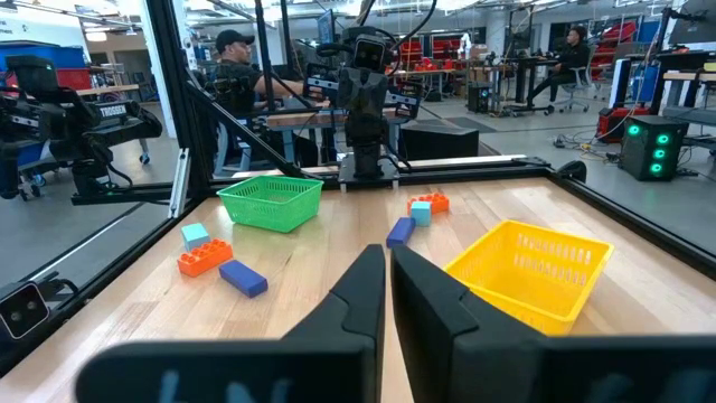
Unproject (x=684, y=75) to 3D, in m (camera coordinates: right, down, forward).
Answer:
(2.777, -1.036, 3.022)

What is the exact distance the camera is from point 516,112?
552.3 cm

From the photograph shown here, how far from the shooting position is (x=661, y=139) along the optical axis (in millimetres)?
2902

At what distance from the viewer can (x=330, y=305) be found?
0.068 meters

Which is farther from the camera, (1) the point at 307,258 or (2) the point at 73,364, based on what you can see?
(1) the point at 307,258

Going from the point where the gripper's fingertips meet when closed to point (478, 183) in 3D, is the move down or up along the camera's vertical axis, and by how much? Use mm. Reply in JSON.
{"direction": "up", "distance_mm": 49}

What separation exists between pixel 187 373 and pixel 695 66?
4.444 meters

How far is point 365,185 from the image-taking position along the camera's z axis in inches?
28.85

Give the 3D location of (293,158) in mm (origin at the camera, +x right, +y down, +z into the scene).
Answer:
(-350, -221, 2008)

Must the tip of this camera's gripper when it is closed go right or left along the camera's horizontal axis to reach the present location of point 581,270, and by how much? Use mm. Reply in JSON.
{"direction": "right", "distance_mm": 225}

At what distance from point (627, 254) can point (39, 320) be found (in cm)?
66.6

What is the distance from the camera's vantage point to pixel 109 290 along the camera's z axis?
442mm

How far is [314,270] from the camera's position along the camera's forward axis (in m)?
0.457

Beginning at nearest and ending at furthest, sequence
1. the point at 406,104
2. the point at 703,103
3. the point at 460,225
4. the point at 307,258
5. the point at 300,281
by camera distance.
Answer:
1. the point at 300,281
2. the point at 307,258
3. the point at 460,225
4. the point at 406,104
5. the point at 703,103

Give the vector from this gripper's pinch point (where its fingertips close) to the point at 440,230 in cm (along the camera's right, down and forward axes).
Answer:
(11.6, 3.0, 43.5)

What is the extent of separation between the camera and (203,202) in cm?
73.3

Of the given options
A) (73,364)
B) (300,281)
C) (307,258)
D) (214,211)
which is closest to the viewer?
(73,364)

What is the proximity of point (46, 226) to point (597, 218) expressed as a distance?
353.8 centimetres

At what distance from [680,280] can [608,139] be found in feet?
14.407

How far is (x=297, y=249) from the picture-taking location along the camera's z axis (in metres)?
0.516

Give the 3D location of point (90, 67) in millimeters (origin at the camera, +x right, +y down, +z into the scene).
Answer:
(-2685, -1311, 3588)

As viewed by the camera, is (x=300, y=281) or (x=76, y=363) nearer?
(x=76, y=363)

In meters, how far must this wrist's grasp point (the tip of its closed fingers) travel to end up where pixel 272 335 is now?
0.280

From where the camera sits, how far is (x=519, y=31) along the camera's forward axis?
484.8 cm

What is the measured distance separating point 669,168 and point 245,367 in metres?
3.914

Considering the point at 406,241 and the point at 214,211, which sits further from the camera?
the point at 214,211

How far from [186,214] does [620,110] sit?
4.622 meters
